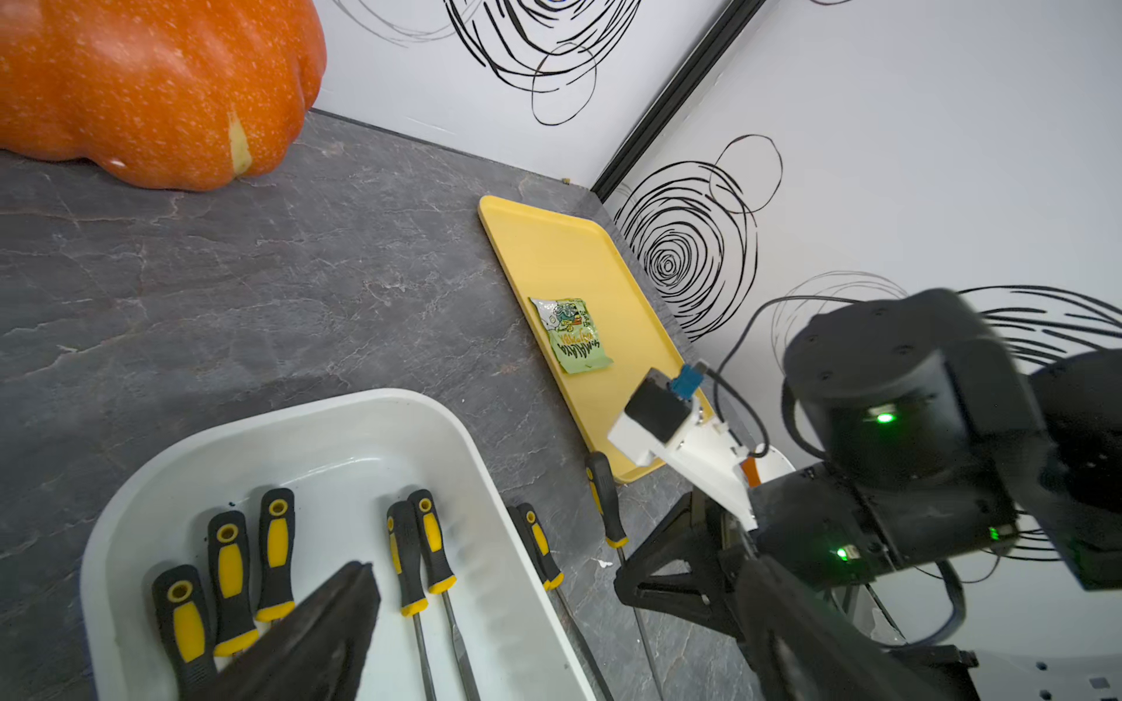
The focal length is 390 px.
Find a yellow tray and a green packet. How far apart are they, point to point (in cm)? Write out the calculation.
Yellow tray: pixel (558, 256), depth: about 56.3 cm
Green packet: pixel (574, 339), depth: about 47.5 cm
Difference across the image: about 11.6 cm
Depth difference = 56.3 - 47.5 = 8.8 cm
Straight-line distance = sqrt(difference across the image^2 + depth difference^2) = sqrt(11.6^2 + 8.8^2) = 14.6 cm
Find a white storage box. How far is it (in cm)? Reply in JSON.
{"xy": [356, 448], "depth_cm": 25.5}
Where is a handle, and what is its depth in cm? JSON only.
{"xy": [228, 538], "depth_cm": 19.7}
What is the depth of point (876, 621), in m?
0.571
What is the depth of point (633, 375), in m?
0.517
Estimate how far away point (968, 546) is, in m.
0.171
